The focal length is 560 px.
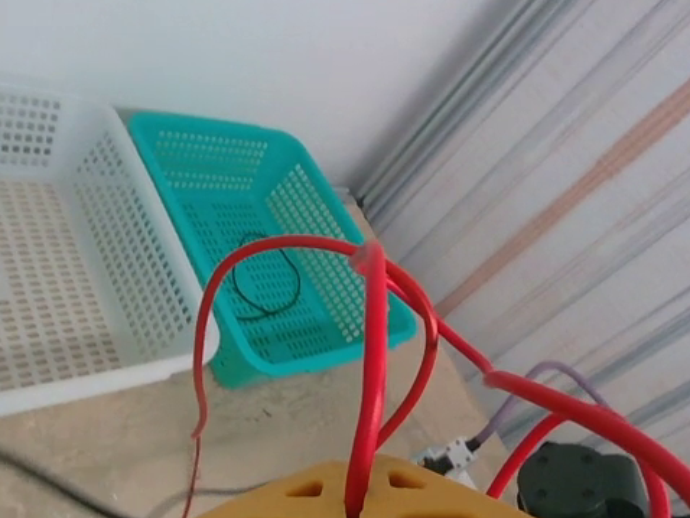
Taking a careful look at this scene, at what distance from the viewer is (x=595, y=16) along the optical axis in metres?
0.79

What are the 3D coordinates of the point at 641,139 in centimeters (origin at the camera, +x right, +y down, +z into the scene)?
(39.6, -16.0, 75.0)

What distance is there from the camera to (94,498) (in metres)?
0.46

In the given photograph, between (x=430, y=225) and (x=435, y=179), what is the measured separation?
0.261ft

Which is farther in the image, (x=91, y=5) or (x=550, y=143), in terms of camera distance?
(x=550, y=143)

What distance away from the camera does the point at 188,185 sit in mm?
753

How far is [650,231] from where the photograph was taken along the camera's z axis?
29.28 inches

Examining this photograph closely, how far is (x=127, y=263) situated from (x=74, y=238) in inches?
3.20

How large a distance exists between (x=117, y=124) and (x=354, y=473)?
610 millimetres

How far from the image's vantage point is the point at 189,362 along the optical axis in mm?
469

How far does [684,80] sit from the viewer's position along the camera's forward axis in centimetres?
71.4

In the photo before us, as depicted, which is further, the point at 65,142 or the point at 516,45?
the point at 516,45

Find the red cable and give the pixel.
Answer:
[374, 367]

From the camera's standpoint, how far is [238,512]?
0.07 m

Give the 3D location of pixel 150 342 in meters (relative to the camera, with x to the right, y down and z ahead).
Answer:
(-0.187, 0.081, 0.540)

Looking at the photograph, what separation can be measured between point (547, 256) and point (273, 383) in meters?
0.46

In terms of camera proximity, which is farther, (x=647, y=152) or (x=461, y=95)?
(x=461, y=95)

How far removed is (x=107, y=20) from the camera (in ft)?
2.02
